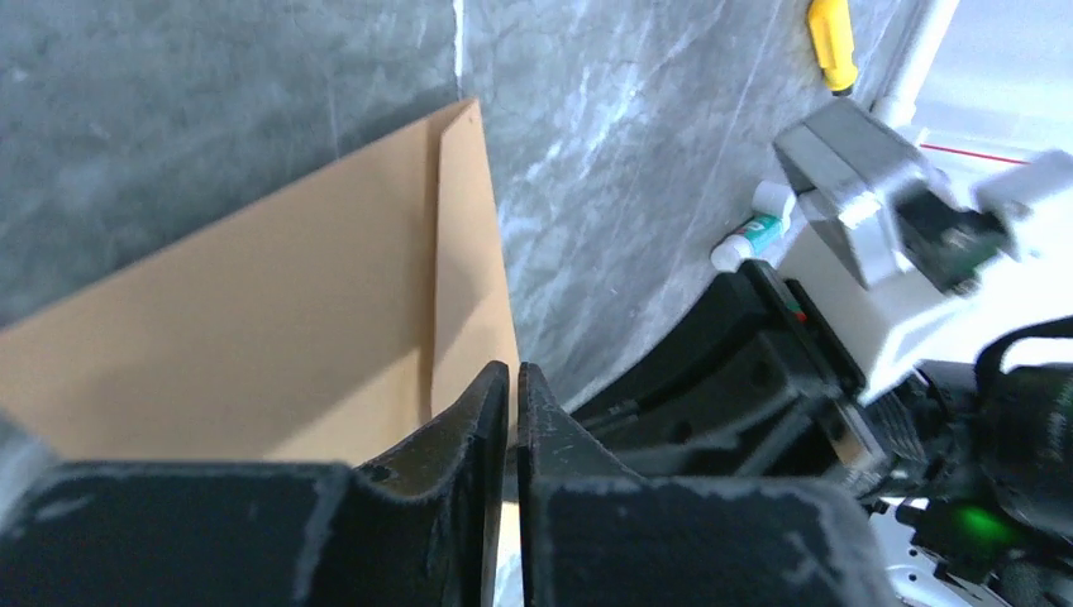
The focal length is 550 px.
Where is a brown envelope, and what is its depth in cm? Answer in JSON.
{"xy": [300, 331], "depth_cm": 12.8}
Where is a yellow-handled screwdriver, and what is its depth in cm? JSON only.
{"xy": [837, 30], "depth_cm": 30.2}
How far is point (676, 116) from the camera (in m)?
0.229
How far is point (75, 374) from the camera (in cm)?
9.7
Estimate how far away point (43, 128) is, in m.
0.083
